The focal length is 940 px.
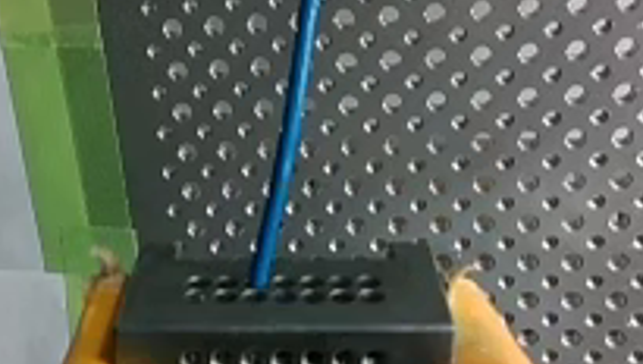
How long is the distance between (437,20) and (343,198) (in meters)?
0.095

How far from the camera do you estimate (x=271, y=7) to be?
42.6 cm

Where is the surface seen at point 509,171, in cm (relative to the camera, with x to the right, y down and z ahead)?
(8.6, -0.5, 44.1)

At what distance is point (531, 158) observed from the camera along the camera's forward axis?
0.437m

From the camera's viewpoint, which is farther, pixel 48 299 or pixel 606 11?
pixel 48 299

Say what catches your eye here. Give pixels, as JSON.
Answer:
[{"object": "grey connector", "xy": [283, 343]}]

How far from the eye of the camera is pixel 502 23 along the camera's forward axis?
41.8 centimetres

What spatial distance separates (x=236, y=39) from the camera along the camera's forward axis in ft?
1.420

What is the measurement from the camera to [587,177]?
1.437ft

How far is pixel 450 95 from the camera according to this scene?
0.432 meters

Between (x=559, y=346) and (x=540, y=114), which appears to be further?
(x=559, y=346)

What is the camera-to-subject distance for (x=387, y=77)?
431 mm

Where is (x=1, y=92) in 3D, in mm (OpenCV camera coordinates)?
(-156, -44, 453)

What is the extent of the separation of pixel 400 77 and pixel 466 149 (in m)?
0.046

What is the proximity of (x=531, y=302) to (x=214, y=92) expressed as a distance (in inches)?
7.25

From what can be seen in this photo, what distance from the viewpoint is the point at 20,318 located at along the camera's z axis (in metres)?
0.497

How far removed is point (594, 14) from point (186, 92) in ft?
0.608
